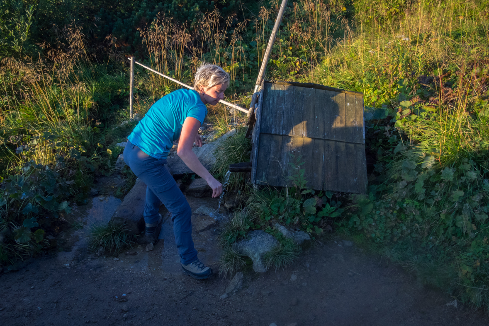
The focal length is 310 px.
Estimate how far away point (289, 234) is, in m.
3.328
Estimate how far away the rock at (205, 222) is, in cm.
391.2
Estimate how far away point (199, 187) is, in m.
4.500
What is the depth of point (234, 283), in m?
2.994
